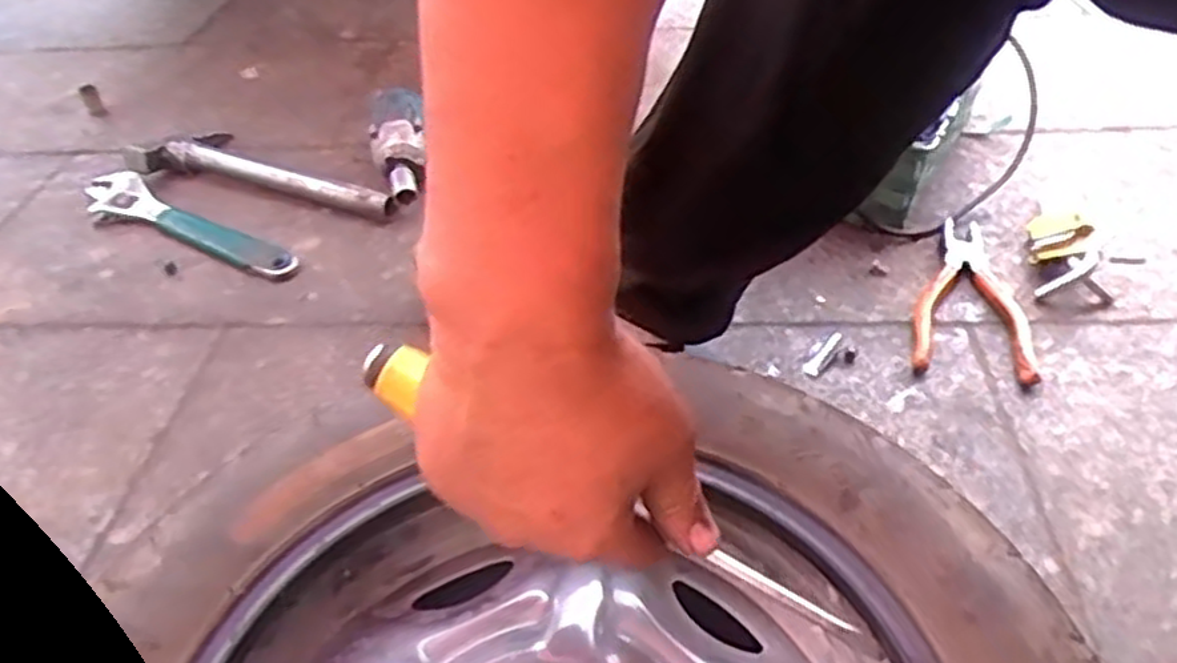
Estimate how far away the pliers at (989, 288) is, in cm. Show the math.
Edges: (948, 218), (1029, 388)
Real span parallel to the image plane ≈ 14.9 cm
Apparent span = √((1029 − 948)² + (388 − 218)²) = 188 px
Focal length ≈ 860 px
Distance from the camera = focal length × real span ÷ apparent span = 860 × 14.9 ÷ 188 = 68.2 cm
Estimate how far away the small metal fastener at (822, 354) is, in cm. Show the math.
Edges: (842, 334), (806, 375)
Real span parallel to the image plane ≈ 4.1 cm
Apparent span = √((842 − 806)² + (375 − 334)²) = 55 px
Distance from the camera = focal length × real span ÷ apparent span = 860 × 4.1 ÷ 55 = 64.1 cm
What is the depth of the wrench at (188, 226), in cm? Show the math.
Edges: (83, 189), (299, 261)
Real span parallel to the image plane ≈ 21.9 cm
Apparent span = √((299 − 83)² + (261 − 189)²) = 228 px
Distance from the camera = focal length × real span ÷ apparent span = 860 × 21.9 ÷ 228 = 82.6 cm
